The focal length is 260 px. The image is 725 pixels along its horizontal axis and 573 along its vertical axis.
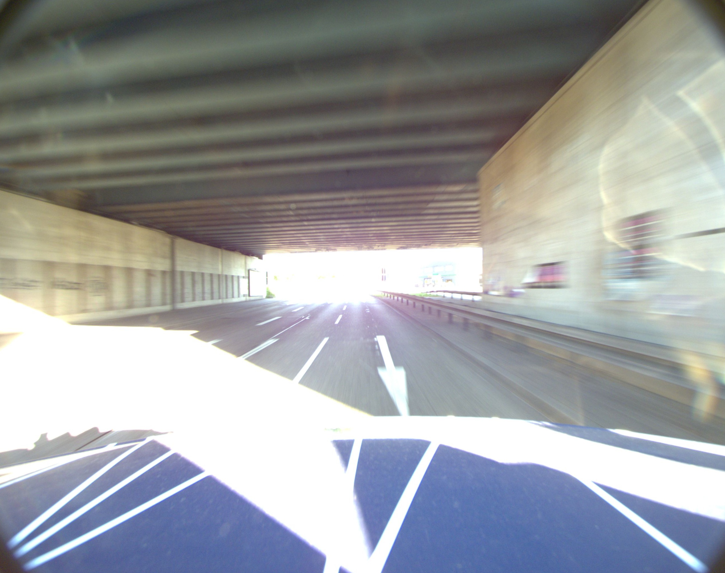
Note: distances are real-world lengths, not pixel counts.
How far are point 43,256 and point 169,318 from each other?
490 centimetres

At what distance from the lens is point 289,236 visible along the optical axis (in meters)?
17.8

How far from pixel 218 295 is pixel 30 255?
1139cm

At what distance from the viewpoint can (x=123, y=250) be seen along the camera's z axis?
40.4 ft

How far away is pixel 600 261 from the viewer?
3.70 m

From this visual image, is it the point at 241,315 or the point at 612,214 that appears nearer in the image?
the point at 612,214

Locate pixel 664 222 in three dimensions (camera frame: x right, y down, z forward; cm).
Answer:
(339, -72, 286)

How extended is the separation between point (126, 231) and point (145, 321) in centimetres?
449

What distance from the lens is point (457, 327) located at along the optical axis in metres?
8.87

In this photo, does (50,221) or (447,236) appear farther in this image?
(447,236)

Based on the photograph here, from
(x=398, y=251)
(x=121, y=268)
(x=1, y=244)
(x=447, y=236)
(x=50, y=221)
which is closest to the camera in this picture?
(x=1, y=244)

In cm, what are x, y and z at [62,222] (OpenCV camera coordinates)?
(-1147, -243, 989)

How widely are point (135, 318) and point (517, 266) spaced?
1633cm

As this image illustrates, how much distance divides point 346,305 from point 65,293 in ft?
47.7

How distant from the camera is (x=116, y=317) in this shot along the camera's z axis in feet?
39.1

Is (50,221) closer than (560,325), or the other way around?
(560,325)

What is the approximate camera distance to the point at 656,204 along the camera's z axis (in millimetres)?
2952

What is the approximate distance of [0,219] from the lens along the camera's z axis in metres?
8.20

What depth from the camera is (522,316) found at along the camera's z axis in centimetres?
544

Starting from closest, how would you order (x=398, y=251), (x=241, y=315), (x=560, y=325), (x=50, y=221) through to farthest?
(x=560, y=325) → (x=50, y=221) → (x=241, y=315) → (x=398, y=251)

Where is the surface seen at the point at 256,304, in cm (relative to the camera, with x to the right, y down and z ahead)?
(-889, 153, 2150)

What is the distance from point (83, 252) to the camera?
416 inches

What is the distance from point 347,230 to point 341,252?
10.7 m
